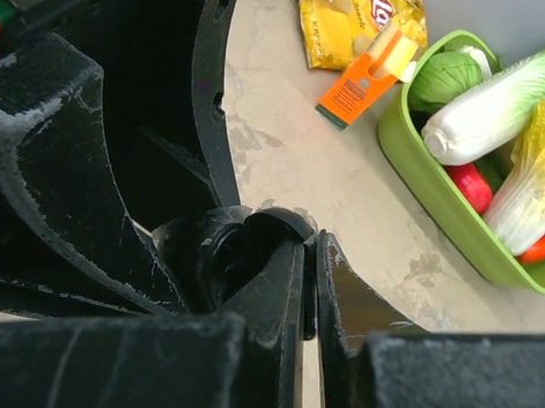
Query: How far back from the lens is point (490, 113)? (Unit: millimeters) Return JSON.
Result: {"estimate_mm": 495}
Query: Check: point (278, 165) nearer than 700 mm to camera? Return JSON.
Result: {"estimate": true}
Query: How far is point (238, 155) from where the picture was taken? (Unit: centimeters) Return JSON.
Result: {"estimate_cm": 48.8}
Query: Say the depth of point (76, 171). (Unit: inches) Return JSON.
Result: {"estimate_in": 3.4}
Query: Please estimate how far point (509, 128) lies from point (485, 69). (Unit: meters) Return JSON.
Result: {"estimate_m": 0.166}
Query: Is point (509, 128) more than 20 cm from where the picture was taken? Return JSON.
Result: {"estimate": true}
